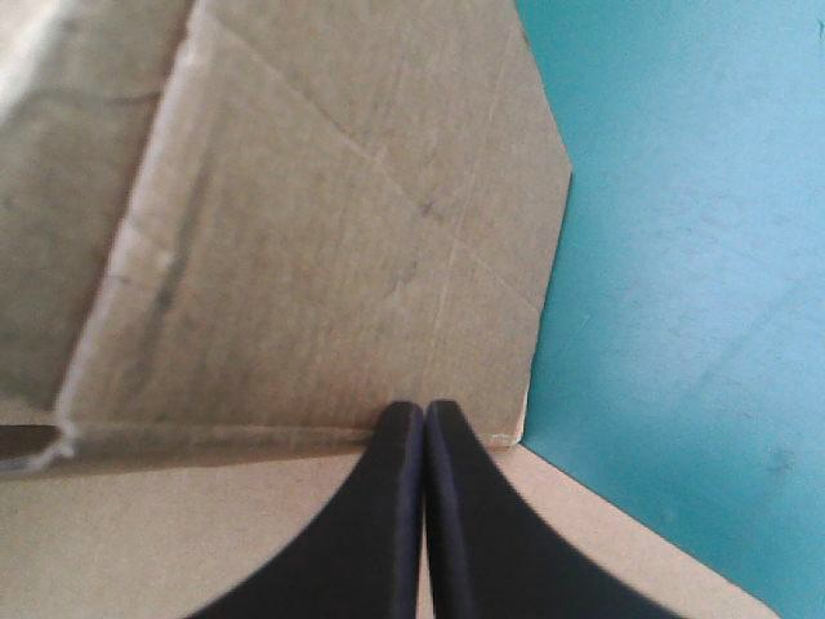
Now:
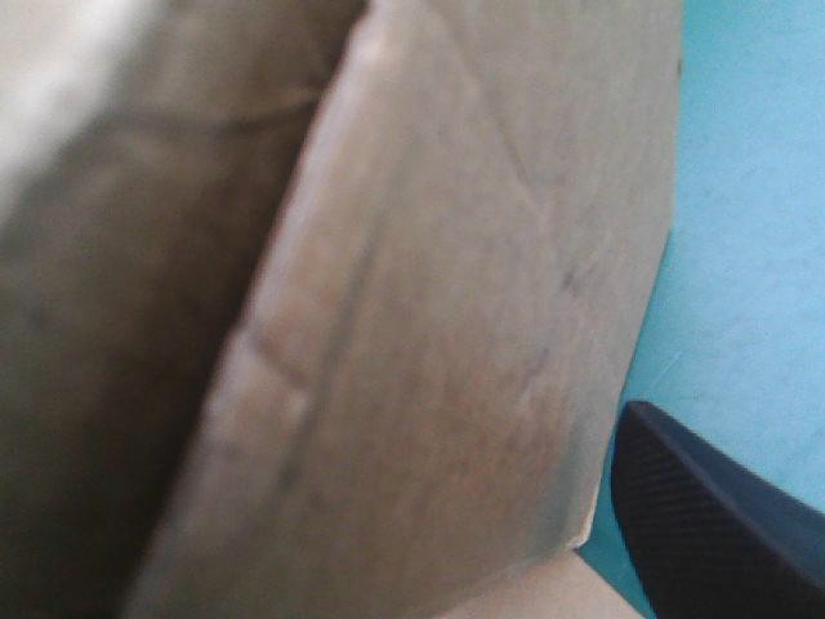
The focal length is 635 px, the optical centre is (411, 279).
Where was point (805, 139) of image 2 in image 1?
[687, 119]
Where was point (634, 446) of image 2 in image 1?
on the gripper
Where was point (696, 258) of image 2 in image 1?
[601, 233]
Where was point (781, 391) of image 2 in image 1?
[674, 342]
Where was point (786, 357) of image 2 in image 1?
[678, 313]
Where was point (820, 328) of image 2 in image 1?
[704, 285]
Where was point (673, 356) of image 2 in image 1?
[585, 320]
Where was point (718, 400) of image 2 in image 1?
[623, 354]
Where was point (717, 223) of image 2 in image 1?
[616, 200]
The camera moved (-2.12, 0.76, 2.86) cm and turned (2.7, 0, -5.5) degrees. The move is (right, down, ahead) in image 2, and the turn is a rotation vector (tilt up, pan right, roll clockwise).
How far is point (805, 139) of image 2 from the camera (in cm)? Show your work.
Same point in image 1: (687, 119)
Lens distortion: small
Without the rotation = (687, 119) rotated by (-2.7, 0, 5.5) degrees = (697, 177)
Parallax in x = 697 - 805 = -108 px
Pixels from centre = 697 - 411 = 286 px
Depth = (focal length · move right - pixels from centre · move ahead) / parallax = (635 · (-2.12) - 286 · 2.86) / (-108) = (-1346.2 - 817.96) / (-108) = -2164.16 / (-108) = 20.0 cm
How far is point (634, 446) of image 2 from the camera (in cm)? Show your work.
Same point in image 1: it moves with the camera, so can't triangulate
Depth by eye ≈ 11.0 cm
